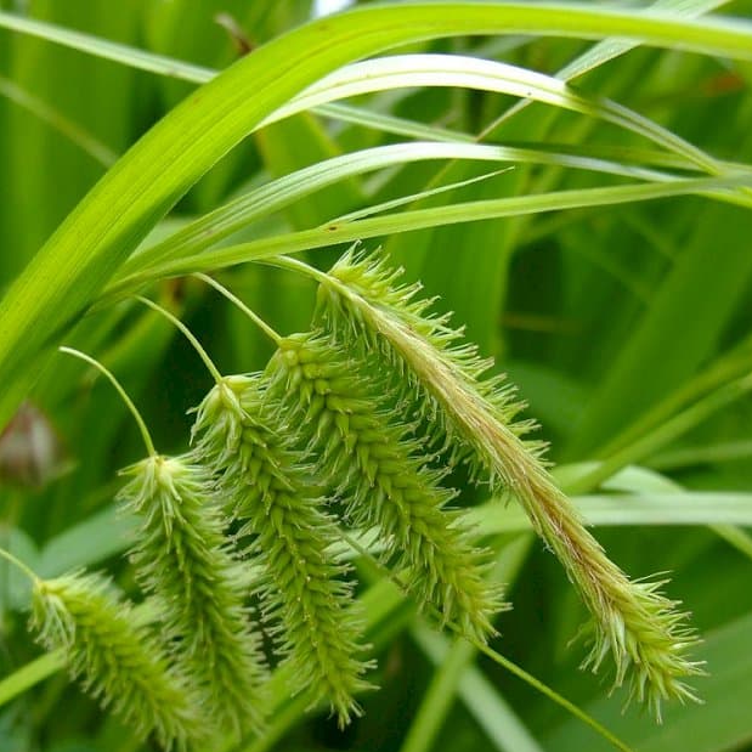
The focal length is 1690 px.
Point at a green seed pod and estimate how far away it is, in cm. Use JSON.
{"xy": [508, 463], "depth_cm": 17.9}
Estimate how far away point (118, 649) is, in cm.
21.5
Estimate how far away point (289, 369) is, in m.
0.186
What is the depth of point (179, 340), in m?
0.316
